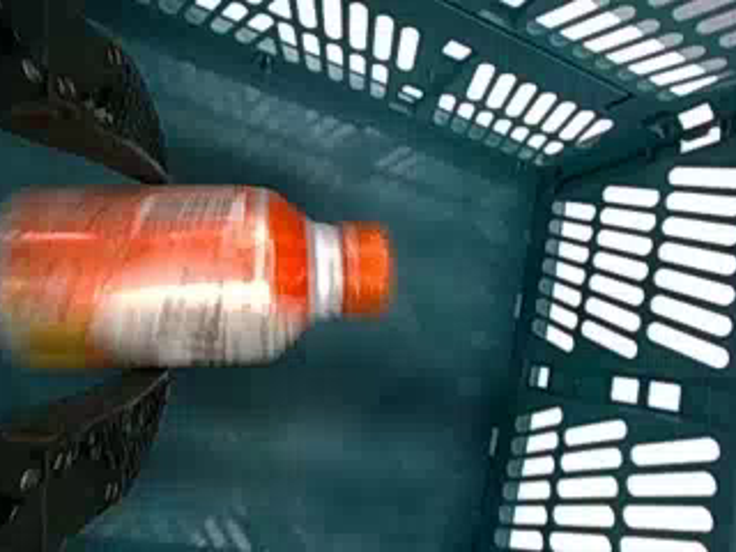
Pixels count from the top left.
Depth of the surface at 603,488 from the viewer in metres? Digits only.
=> 0.253
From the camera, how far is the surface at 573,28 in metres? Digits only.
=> 0.214
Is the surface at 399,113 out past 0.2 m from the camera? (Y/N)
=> Y
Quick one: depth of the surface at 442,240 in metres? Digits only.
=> 0.334
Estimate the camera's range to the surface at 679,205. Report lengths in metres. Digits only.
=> 0.254
